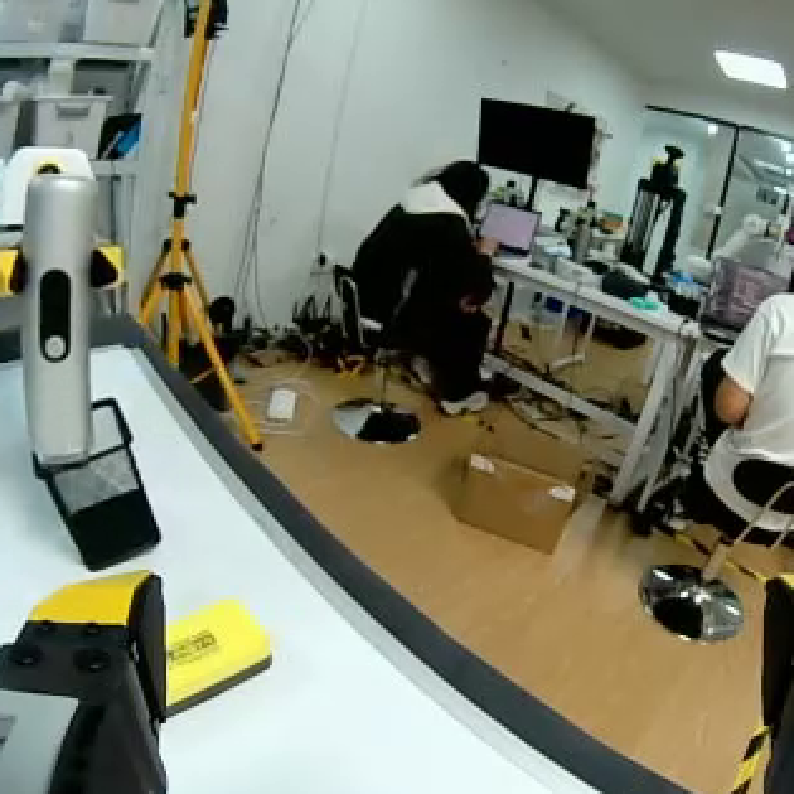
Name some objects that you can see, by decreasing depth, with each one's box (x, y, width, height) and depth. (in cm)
- black monitor: [479, 98, 116, 91], 234.8 cm
- cardboard box: [454, 411, 131, 141], 154.9 cm
- white plastic storage bin: [33, 96, 75, 60], 125.0 cm
- black mesh pen holder: [33, 398, 128, 172], 30.2 cm
- yellow whiteboard eraser: [166, 600, 106, 116], 26.6 cm

